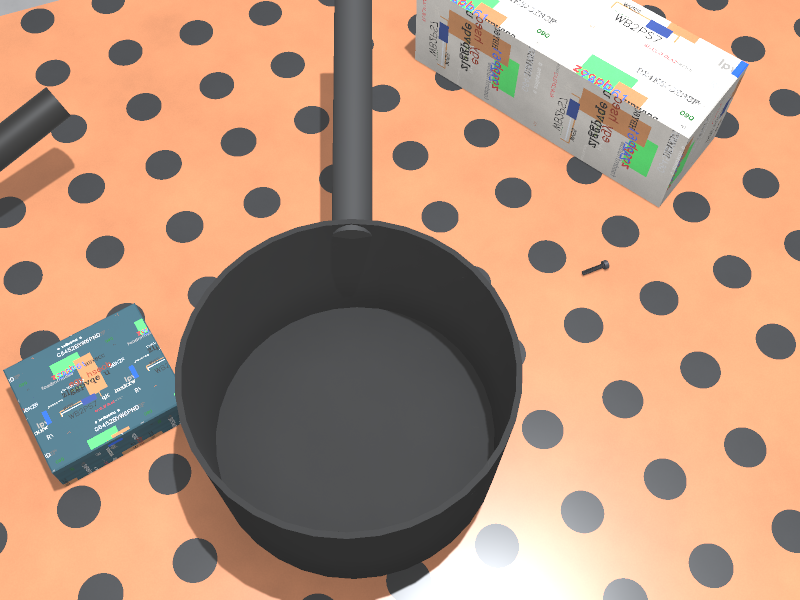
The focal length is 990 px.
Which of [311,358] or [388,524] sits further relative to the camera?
[311,358]

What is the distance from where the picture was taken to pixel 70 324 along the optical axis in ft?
1.97

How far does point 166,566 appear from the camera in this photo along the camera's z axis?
1.747ft

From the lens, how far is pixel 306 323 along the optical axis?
0.60 meters

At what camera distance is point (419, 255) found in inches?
21.04

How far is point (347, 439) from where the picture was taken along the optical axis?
56.2 cm

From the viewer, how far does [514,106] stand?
66.2cm

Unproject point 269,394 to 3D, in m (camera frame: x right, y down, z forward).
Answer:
(-0.076, 0.055, 0.575)

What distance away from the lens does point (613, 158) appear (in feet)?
2.08

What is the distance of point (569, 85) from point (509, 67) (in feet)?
0.15

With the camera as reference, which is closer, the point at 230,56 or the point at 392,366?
the point at 392,366

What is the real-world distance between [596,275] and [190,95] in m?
0.30

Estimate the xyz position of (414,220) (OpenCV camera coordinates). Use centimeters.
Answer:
(0.9, -5.1, 63.6)

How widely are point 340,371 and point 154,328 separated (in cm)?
11.7

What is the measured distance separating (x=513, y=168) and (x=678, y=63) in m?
0.12

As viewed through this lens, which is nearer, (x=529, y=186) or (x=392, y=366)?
(x=392, y=366)

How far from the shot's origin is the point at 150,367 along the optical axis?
1.831ft
